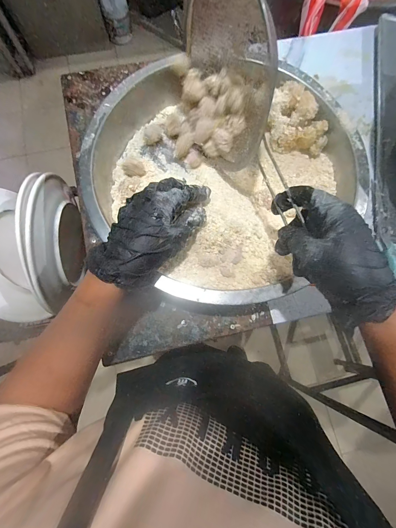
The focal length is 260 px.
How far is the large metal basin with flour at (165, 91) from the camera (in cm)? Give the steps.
Opposite edges: (78, 180), (369, 180)
True size ≈ 43.2 cm
Size in the image = 369 - 78 = 291 px
Depth = focal length · true size / size in the image = 260 · 43.2 / 291 = 38.6 cm
